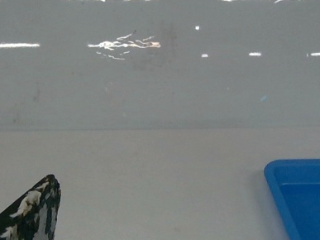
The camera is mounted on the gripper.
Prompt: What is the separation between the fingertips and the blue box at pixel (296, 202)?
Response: 41.2 centimeters

